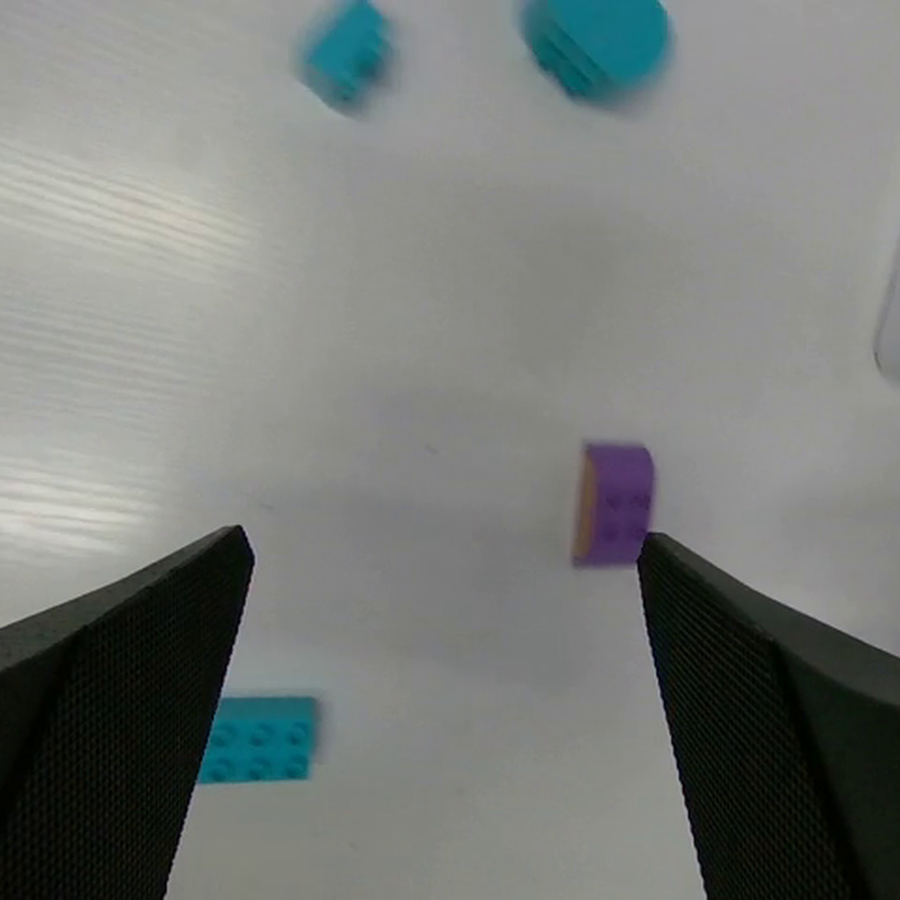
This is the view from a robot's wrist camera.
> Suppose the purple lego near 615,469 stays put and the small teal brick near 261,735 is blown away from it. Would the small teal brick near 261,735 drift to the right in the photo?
no
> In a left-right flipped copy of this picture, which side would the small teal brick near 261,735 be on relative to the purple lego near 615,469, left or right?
right
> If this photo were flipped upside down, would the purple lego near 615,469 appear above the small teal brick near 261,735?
no
